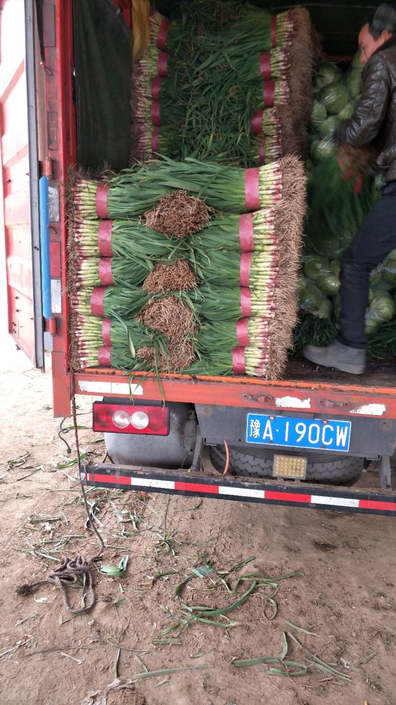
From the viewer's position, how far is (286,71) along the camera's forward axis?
10.3 feet

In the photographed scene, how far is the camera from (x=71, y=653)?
2.09m

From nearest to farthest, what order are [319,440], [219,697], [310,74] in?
[219,697]
[319,440]
[310,74]

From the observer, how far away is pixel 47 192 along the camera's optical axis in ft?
7.16

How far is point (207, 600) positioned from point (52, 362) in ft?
4.56

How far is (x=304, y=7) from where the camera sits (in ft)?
10.8

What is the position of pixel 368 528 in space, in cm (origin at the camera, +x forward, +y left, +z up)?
(312, -109, -113)

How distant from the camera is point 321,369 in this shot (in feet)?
8.98

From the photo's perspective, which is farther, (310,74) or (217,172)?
(310,74)

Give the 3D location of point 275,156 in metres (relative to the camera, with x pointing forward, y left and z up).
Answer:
(3.26, -0.52, 1.31)

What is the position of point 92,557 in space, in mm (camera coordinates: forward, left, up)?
(2711, 586, -1137)

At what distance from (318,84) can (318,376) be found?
222 centimetres

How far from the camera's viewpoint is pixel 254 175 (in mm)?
2139

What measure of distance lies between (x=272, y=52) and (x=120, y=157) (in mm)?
1218

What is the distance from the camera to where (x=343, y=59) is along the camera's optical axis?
374 cm

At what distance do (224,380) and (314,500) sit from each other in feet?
2.36

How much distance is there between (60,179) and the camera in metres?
2.19

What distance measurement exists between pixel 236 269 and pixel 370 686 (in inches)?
71.1

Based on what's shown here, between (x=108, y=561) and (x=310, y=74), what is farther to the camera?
(x=310, y=74)

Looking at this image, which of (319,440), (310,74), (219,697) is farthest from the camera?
(310,74)

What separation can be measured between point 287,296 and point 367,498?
1.01 meters

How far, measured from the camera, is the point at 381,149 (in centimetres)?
289
